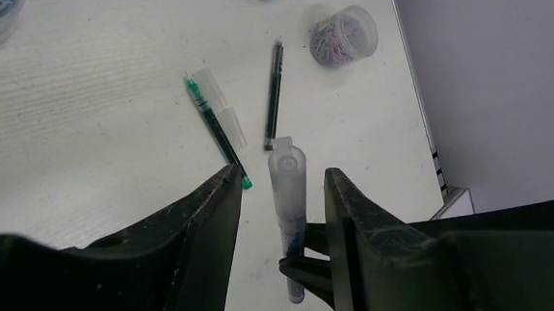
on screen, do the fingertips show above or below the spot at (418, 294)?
above
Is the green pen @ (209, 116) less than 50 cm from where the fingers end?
yes
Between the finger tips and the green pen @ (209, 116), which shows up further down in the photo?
the finger tips
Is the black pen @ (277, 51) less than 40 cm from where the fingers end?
yes
